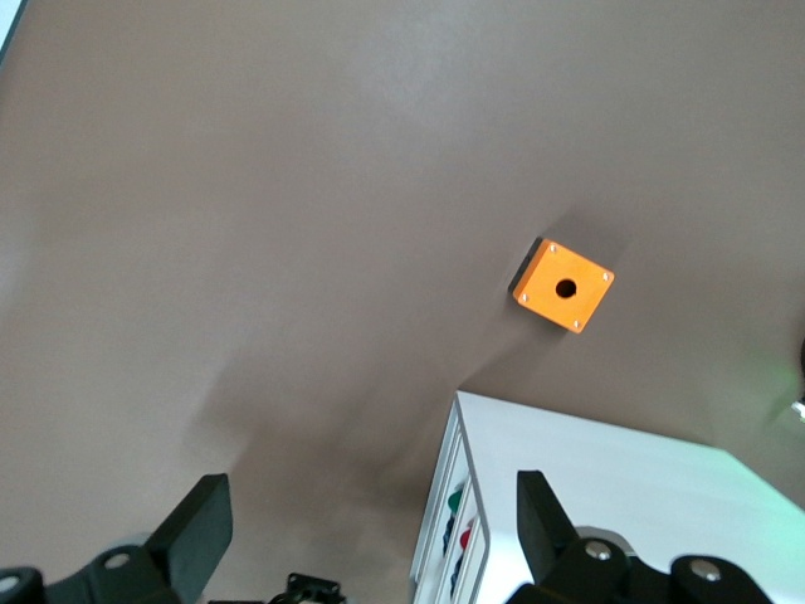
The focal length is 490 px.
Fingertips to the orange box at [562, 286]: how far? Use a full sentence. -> The distance from the fingertips to the orange box at [562, 286] is 0.398 m.
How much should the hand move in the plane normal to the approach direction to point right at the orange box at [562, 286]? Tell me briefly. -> Move 0.180 m right and 0.038 m up.
